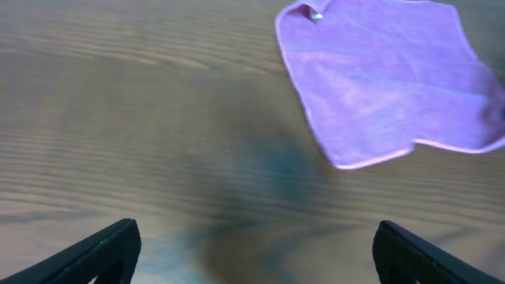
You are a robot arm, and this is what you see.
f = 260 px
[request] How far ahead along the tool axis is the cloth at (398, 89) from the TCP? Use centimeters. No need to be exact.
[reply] 26 centimeters
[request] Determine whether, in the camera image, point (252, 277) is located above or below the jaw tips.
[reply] below
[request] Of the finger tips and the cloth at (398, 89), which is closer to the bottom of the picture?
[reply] the finger tips
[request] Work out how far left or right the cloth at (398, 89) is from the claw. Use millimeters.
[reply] 189 millimeters to the right
